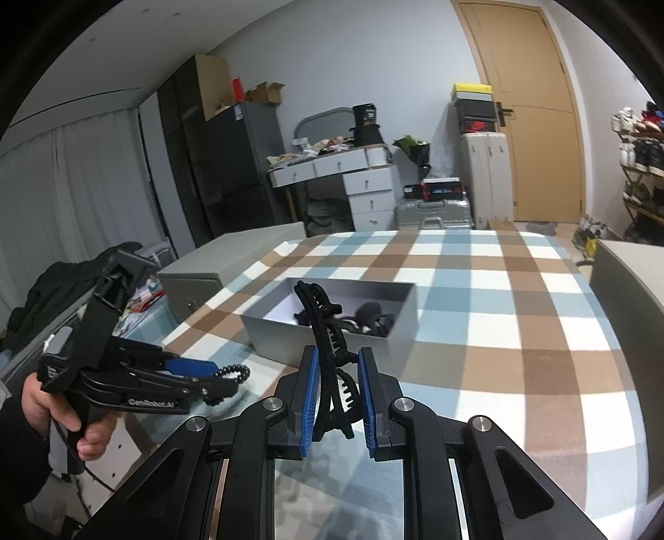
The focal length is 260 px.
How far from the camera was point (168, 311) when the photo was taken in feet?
2.655

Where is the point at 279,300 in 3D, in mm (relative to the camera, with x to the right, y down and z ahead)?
(-80, 16, 342)

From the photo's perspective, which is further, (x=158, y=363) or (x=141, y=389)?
(x=158, y=363)

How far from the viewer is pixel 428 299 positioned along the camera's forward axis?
1.127 feet

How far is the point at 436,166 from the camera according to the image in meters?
1.820

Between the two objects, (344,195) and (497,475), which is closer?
(497,475)

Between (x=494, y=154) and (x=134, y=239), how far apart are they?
12.599ft

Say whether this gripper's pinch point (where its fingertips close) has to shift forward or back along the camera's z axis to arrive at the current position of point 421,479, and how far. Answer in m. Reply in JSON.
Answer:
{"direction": "back", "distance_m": 0.082}

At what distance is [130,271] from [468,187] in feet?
6.012

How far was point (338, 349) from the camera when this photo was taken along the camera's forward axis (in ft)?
0.423

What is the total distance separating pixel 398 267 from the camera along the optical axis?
18.03 inches

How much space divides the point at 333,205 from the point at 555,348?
2048 millimetres

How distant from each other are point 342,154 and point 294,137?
744 mm

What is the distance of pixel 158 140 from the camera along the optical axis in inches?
81.66

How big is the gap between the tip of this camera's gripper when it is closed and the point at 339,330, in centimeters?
1.5

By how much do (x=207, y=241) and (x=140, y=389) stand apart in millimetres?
2905

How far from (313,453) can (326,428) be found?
10.6cm

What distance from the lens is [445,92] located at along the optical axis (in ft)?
4.753

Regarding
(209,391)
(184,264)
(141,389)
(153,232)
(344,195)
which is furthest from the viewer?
(153,232)

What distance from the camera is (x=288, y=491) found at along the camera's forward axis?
0.487 ft

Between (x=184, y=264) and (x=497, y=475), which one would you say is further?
(x=184, y=264)

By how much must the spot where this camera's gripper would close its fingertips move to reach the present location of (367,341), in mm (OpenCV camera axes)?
(22, 7, 77)

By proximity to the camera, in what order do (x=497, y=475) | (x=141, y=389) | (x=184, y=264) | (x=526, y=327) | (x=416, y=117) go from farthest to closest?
1. (x=416, y=117)
2. (x=184, y=264)
3. (x=526, y=327)
4. (x=141, y=389)
5. (x=497, y=475)

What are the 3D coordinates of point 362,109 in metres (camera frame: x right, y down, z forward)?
(0.159, -1.212, 1.429)

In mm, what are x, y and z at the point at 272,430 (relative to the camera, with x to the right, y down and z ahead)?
(-21, 44, 69)

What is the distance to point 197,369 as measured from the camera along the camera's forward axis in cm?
22.0

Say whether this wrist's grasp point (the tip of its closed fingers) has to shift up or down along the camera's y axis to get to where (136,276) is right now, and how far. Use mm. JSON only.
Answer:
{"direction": "up", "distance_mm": 43}
